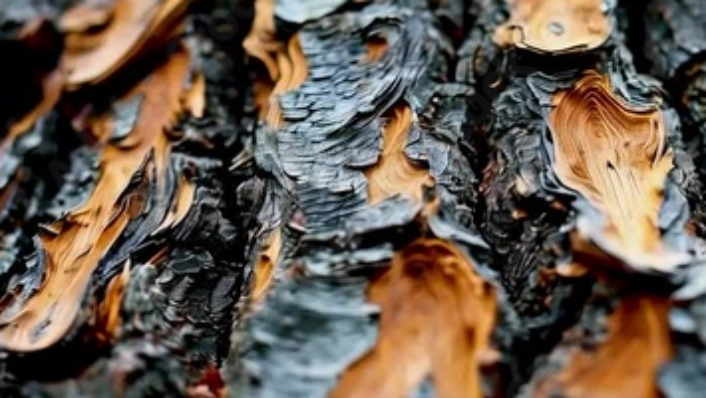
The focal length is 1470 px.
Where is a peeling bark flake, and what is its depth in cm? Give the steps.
Pixel: (98, 213)
Endpoints: (22, 349), (185, 54)
Size in pixels = √((185 - 22)² + (349 - 54)²) = 337 px
Physical size ≈ 9.0 cm
Depth = focal length · physical size / size in pixels = 1470 · 9.0 / 337 = 39.3 cm
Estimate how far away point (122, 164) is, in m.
0.409
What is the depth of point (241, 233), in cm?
39.7
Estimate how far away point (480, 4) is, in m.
0.452
